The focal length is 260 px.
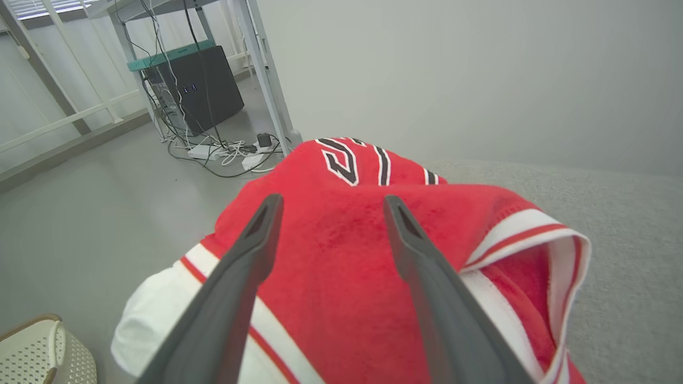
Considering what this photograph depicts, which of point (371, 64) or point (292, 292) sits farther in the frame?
point (371, 64)

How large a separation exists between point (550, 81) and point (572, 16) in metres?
0.11

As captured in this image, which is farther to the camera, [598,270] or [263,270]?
[598,270]

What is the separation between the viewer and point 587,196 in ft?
0.81

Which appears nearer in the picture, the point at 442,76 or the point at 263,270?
the point at 263,270

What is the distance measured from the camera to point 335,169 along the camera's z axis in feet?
0.49

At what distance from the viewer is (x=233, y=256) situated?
2.94 inches

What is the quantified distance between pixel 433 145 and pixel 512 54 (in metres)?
0.25

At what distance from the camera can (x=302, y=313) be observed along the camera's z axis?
0.12 meters

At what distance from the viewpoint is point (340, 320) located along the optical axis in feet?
0.38

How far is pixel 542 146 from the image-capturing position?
0.54m

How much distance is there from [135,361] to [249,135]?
143.3 cm

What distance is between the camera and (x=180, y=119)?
1.57 metres

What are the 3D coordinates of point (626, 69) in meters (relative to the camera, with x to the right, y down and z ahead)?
(0.473, -0.189, 0.401)

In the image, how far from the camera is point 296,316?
0.12 m

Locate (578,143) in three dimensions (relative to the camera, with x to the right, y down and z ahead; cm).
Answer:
(47.2, -7.9, 49.8)

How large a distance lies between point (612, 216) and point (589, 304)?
0.355ft

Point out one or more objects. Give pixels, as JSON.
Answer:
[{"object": "floor", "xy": [106, 213]}]
